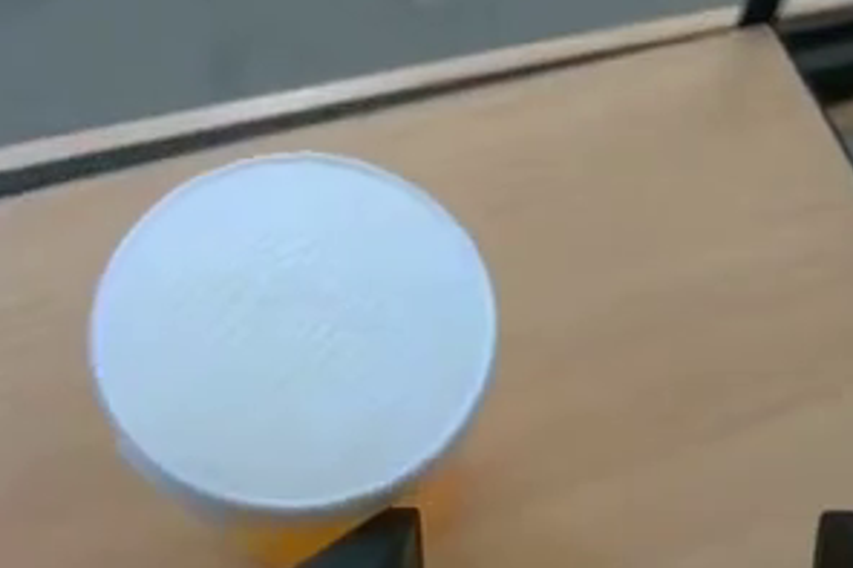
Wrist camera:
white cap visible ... Yep.
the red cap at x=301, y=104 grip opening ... Not in the image.
